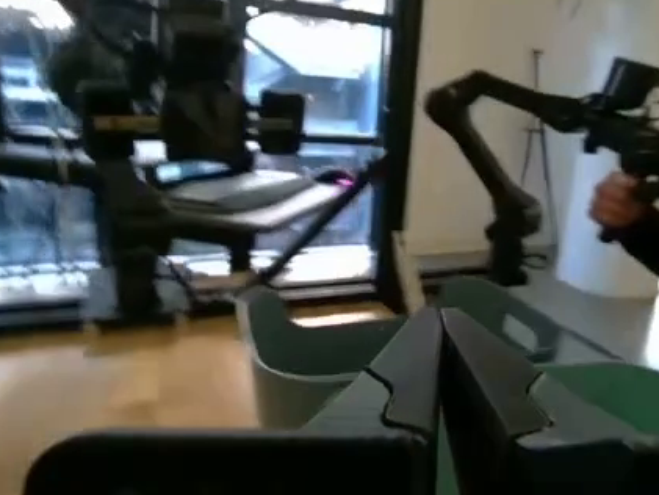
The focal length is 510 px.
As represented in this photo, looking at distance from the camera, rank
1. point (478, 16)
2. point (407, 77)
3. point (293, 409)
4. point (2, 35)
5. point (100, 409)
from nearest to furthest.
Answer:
1. point (293, 409)
2. point (100, 409)
3. point (407, 77)
4. point (2, 35)
5. point (478, 16)

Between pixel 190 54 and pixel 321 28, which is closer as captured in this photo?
pixel 190 54

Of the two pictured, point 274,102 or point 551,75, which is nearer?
point 274,102

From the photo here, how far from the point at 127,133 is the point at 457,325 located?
412mm

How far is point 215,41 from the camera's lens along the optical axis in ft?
1.47

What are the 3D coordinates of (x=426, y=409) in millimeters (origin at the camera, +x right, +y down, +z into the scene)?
(12, 20, 63)

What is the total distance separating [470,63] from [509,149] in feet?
2.25

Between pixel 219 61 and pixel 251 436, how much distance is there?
0.47 metres

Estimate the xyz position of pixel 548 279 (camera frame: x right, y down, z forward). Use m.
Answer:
(1.639, 0.241, 3.627)

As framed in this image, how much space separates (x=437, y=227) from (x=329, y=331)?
3.33 metres

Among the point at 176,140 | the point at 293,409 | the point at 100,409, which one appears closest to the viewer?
the point at 293,409

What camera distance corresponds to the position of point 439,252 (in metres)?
3.83

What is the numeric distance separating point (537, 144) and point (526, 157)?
0.12m

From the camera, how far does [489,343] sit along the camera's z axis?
0.08 m

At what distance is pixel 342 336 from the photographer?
1.773 feet

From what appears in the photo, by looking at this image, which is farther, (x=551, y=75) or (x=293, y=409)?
(x=551, y=75)

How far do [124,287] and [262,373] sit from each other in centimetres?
38.9

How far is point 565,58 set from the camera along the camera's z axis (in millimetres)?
3121

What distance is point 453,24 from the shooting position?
3.19 metres

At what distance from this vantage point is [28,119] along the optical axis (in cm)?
133.4

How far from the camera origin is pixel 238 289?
772mm

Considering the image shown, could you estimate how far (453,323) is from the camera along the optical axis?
0.310 ft

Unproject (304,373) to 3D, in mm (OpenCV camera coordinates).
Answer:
(-24, 129, 526)
